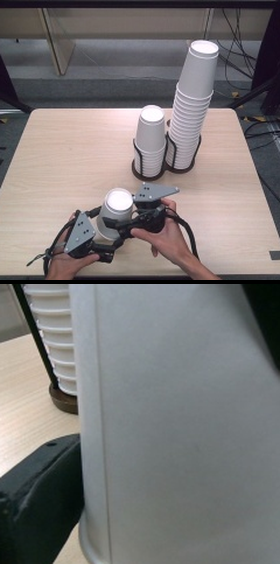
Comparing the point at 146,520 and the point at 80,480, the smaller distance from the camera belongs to the point at 146,520.
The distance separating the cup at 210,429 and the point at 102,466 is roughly 2.7 centimeters.
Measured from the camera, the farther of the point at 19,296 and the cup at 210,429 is the point at 19,296.
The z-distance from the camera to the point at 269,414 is 5.1 centimeters.
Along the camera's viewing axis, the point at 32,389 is 34.9 centimeters out.
